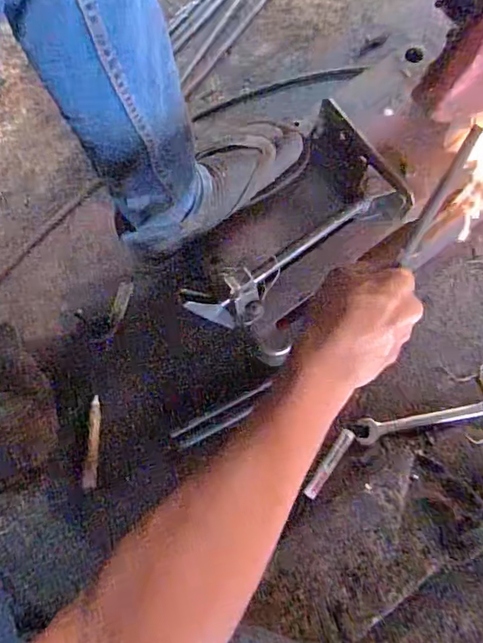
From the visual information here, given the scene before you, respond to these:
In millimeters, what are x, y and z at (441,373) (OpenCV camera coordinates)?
(275, 72, 687)

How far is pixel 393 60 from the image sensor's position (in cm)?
73.8

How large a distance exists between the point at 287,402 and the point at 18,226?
1.875ft

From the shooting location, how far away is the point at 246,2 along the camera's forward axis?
2.742 feet

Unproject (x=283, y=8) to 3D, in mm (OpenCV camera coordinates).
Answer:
(70, -520, 836)

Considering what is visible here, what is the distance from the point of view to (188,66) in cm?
79.7

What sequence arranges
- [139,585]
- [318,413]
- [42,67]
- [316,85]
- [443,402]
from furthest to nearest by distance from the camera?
[316,85] > [443,402] > [42,67] > [318,413] > [139,585]

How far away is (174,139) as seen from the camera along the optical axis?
484 mm

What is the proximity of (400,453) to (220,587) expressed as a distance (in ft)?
1.384

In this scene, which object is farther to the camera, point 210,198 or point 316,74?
point 316,74

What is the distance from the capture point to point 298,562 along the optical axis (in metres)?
0.582

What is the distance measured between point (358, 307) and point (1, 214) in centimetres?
60.4

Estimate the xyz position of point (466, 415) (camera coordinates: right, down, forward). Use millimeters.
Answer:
(299, 126, 665)

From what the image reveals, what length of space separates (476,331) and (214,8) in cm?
66.6

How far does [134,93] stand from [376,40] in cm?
56.2

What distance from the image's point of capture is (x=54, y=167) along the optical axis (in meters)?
0.778

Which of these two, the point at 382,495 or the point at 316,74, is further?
the point at 316,74

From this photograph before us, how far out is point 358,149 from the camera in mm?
630

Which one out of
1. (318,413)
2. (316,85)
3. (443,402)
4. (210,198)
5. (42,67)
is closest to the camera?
(318,413)

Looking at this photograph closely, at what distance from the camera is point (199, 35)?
81.4cm

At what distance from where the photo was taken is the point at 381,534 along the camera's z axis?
590 mm

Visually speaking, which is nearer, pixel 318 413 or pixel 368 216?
pixel 318 413

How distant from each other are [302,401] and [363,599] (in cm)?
34.7
